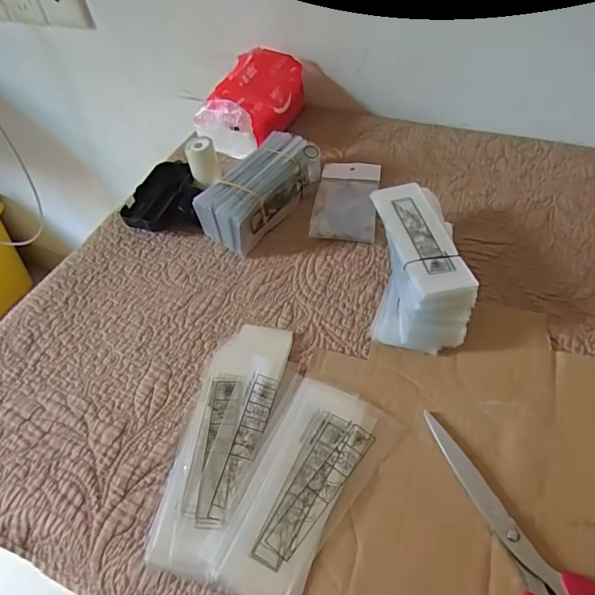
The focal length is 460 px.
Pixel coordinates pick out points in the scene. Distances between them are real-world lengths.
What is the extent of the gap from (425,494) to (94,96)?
2.937 ft

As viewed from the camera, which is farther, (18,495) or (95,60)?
(95,60)

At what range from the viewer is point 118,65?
2.627 feet

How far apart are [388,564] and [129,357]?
0.892 ft

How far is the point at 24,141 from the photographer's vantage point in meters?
0.971

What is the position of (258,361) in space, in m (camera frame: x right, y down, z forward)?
(-0.033, 0.055, 0.393)

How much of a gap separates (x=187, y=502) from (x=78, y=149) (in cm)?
93.9

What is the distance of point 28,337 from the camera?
44.3 cm

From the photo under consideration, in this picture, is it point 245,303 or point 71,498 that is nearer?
point 71,498

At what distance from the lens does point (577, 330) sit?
40.1 centimetres

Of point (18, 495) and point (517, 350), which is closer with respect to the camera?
point (18, 495)

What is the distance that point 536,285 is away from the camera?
1.435ft

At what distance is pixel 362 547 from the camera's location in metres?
0.305

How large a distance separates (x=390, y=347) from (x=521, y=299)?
0.439 feet

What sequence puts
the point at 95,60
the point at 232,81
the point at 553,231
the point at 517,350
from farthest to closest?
the point at 95,60 → the point at 232,81 → the point at 553,231 → the point at 517,350

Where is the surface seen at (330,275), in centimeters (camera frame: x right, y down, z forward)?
(3.4, -2.2, 46.6)

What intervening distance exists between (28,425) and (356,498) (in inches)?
10.77

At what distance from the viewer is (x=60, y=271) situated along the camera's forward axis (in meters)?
0.491

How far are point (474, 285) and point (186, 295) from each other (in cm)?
27.1

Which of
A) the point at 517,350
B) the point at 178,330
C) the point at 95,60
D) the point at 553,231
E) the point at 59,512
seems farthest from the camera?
the point at 95,60

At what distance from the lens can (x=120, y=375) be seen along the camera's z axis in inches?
16.10

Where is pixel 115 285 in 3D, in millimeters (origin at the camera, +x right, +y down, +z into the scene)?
(-190, -12, 481)

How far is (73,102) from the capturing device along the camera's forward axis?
90.9cm
